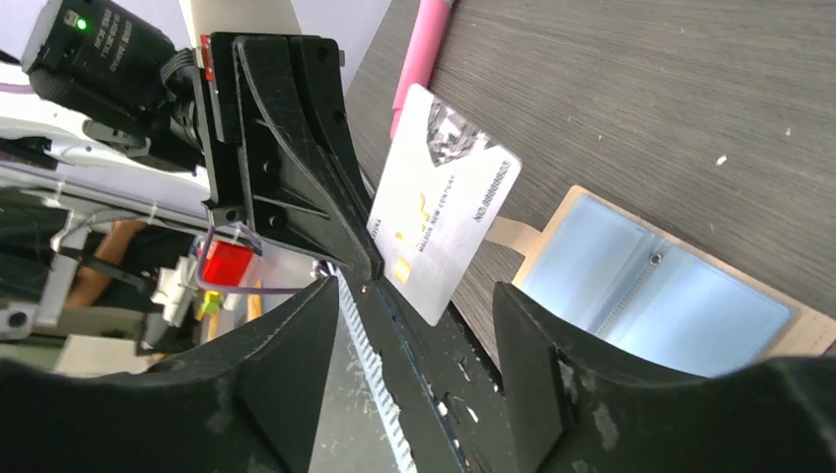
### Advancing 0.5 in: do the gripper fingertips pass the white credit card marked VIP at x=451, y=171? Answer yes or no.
No.

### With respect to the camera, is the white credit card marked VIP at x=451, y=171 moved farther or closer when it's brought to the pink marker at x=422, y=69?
farther

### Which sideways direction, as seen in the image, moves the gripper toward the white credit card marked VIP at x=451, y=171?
right

